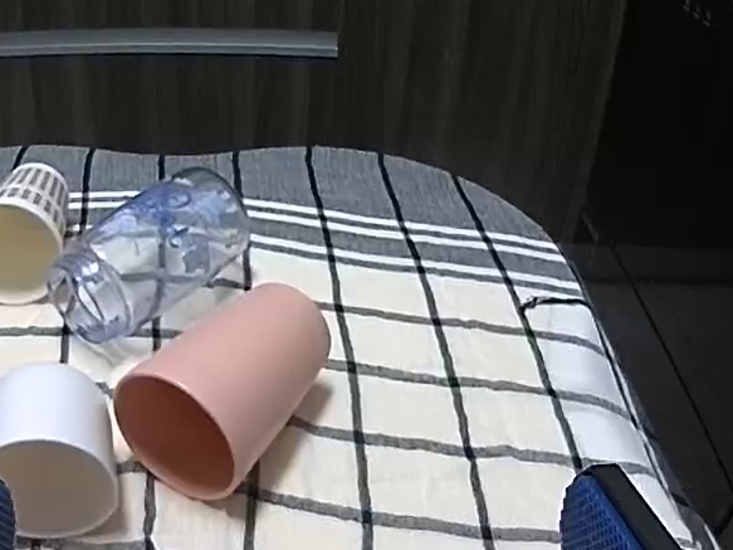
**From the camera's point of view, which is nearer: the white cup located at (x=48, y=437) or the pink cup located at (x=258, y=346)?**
The white cup.

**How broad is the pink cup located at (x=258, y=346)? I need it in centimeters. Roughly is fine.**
7 centimetres.

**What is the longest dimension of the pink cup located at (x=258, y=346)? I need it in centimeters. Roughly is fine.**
12 centimetres.

